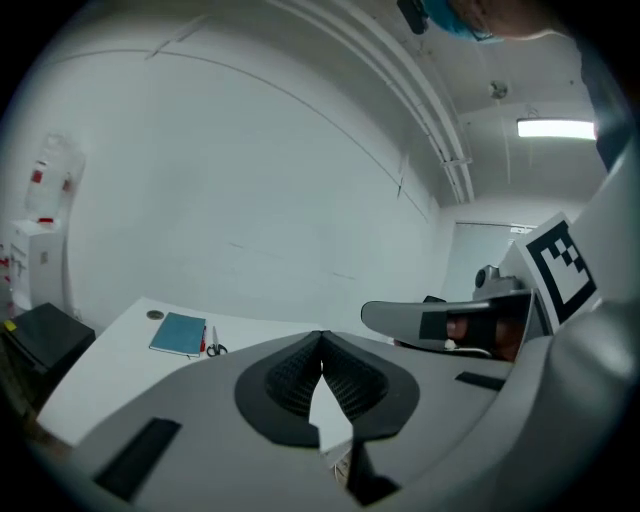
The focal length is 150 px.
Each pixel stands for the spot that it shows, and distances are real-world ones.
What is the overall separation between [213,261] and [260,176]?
542 mm

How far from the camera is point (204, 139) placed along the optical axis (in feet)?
1.89

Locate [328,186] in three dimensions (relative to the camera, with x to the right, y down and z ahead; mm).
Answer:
(66, -494, 1012)

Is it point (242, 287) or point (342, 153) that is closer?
point (242, 287)

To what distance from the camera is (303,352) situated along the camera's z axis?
0.267 feet

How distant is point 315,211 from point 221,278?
709mm

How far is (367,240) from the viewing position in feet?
4.21

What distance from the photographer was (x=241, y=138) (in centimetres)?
67.6

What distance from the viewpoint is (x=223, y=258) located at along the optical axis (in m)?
0.74

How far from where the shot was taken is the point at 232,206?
2.390 feet

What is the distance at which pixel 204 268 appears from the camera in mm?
693

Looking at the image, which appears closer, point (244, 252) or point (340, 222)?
point (244, 252)

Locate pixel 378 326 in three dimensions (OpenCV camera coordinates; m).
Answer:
(0.049, 0.058, 0.114)

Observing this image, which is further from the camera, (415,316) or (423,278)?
(423,278)

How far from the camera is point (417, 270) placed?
190.6 cm

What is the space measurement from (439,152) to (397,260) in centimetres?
140.2

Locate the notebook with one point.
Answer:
[180,333]

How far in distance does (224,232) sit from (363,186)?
1.09m
